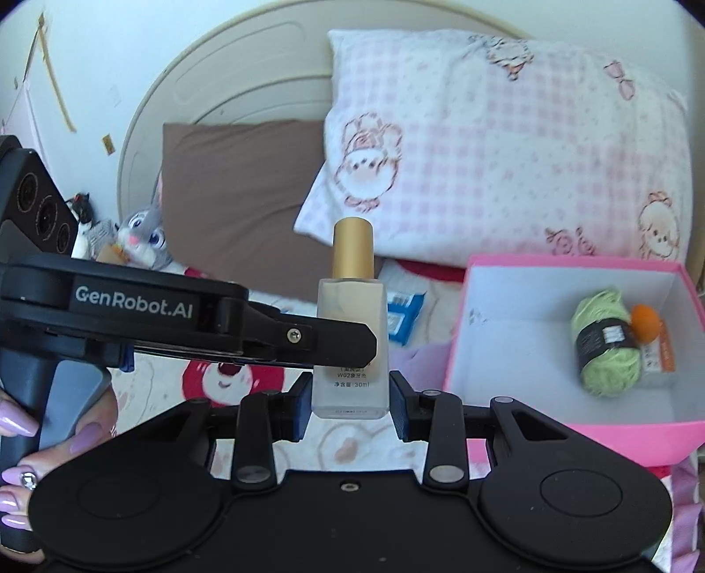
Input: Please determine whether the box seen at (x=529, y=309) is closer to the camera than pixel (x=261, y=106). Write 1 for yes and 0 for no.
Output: 1
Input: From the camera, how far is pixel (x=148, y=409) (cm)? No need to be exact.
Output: 49 cm
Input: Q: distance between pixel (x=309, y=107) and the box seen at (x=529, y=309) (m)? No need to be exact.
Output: 0.56 m
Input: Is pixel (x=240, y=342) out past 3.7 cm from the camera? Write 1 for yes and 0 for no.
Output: 1
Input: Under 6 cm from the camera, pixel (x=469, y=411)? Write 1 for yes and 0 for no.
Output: 0
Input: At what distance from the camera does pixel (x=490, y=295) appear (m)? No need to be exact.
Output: 0.39 m
